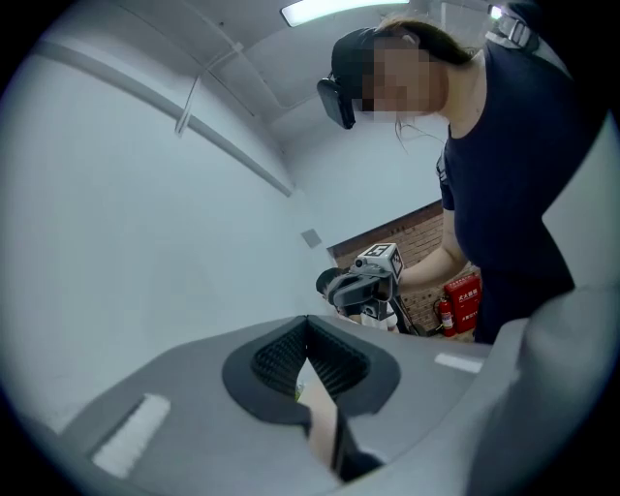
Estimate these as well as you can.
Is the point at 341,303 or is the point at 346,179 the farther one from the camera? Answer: the point at 346,179
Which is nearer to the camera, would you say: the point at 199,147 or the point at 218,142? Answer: the point at 199,147
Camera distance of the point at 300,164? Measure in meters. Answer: 1.89 m
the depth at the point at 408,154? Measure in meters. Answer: 1.42 m
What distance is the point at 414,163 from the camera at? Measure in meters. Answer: 1.39 m
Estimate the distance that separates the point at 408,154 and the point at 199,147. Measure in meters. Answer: 2.09 m
